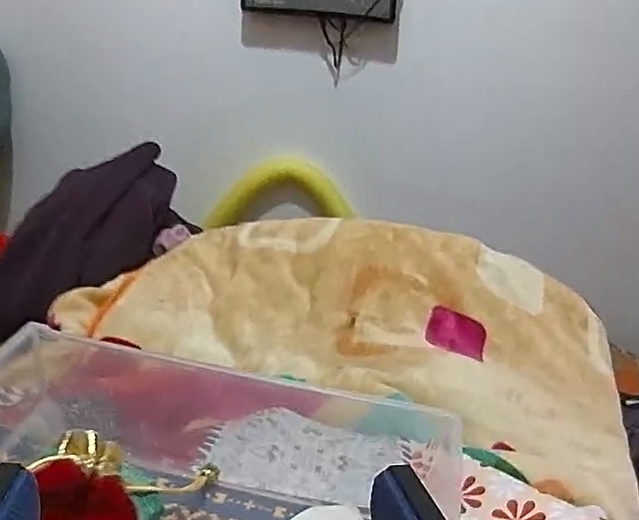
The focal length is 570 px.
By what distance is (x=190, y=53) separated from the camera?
1522 mm

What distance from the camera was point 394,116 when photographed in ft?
4.97

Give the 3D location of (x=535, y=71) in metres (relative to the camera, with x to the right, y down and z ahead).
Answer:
(0.593, -0.510, 1.415)

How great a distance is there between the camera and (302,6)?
1370mm

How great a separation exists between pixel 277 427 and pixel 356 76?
1.33 meters

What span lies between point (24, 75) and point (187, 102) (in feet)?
1.82

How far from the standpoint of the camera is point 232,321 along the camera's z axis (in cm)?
76.4

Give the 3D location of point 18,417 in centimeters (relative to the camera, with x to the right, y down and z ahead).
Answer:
(-17.8, 9.2, 30.0)

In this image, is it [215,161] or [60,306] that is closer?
[60,306]

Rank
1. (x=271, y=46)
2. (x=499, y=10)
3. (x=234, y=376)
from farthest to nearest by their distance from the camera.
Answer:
(x=271, y=46), (x=499, y=10), (x=234, y=376)

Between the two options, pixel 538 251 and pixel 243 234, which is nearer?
pixel 243 234

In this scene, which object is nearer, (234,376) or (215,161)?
(234,376)

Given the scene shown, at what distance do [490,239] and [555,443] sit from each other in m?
1.06

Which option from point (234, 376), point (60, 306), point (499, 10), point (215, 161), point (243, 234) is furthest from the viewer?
point (215, 161)

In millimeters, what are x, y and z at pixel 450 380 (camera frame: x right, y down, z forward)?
(152, 132, 635)

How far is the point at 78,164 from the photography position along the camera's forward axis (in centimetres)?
167.4

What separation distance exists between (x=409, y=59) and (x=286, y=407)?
1.33m

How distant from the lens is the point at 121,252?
871mm

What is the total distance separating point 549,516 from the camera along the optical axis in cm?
35.2

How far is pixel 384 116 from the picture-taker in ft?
4.99

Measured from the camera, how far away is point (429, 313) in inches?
30.32

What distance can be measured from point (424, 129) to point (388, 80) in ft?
0.53

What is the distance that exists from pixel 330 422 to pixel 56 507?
14.8 cm
